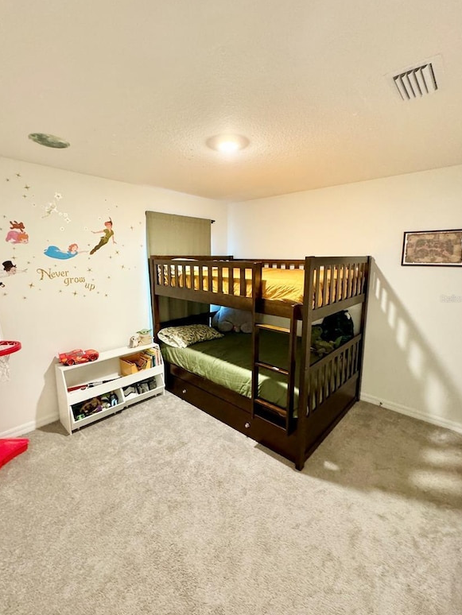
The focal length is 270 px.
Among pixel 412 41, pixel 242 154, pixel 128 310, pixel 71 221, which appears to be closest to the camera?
pixel 412 41

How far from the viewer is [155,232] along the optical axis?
313 centimetres

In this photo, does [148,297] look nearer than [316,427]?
No

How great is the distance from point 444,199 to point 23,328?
389cm

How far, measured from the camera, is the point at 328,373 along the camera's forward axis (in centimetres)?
237

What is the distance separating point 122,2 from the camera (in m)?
0.81

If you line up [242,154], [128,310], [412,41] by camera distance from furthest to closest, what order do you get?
1. [128,310]
2. [242,154]
3. [412,41]

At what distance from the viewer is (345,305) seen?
8.14 feet

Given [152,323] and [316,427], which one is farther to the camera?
[152,323]

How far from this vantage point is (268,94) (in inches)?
50.6

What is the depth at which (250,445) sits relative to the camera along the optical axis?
234cm

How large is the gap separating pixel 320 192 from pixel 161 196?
1.86m

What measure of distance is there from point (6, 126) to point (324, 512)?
3085 millimetres

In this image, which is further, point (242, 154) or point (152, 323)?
point (152, 323)

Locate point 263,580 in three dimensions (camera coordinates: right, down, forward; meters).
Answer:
(0.16, 1.34, 1.38)

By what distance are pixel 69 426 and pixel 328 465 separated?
2.21 meters

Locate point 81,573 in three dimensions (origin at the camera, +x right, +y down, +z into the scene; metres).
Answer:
(-0.75, 1.33, 1.39)

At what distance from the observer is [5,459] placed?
2087 millimetres

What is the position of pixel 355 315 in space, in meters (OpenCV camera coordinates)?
(1.35, 0.07, 2.98)

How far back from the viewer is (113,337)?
3.00 m

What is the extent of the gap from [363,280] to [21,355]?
3.34 metres

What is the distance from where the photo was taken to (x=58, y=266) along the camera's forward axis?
97.8 inches

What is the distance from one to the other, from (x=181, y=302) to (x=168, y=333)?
494 mm
